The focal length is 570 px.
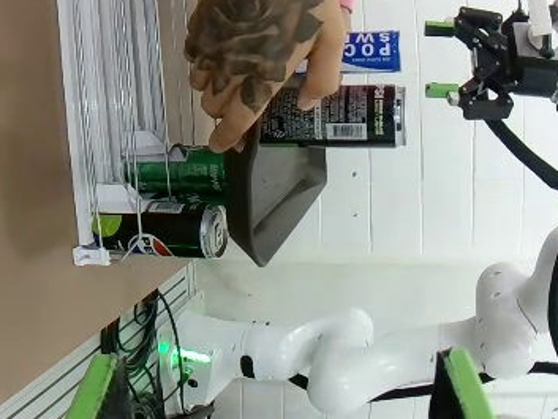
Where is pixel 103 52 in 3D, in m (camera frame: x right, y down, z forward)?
(-0.192, -0.174, 0.597)

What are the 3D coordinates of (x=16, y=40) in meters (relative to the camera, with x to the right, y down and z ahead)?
(-0.234, -0.153, 0.463)

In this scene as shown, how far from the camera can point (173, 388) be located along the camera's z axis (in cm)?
109.7

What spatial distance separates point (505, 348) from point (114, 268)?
0.601 metres

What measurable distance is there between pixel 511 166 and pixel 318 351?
48.63 inches

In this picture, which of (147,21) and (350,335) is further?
(350,335)

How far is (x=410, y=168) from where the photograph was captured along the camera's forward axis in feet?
6.739

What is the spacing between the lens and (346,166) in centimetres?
213.2

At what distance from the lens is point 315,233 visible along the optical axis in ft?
7.304

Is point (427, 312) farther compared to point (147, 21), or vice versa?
point (427, 312)

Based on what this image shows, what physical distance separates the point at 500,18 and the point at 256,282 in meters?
1.793

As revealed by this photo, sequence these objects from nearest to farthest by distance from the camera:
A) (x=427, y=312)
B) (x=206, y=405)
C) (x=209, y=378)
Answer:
(x=209, y=378), (x=206, y=405), (x=427, y=312)

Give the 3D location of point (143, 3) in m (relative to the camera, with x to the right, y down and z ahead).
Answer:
(-0.168, -0.261, 0.679)

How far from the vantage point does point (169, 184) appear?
61.7 cm

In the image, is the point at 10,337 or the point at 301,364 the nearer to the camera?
the point at 10,337

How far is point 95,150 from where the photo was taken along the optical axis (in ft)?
1.930

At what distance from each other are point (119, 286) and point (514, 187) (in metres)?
1.670

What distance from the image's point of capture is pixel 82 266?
1.912 ft

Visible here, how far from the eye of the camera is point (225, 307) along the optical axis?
94.15 inches

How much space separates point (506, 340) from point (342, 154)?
1359mm

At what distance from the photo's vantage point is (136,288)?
70.3 cm

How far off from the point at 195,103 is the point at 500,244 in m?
1.519

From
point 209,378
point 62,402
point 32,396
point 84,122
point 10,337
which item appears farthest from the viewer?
point 209,378
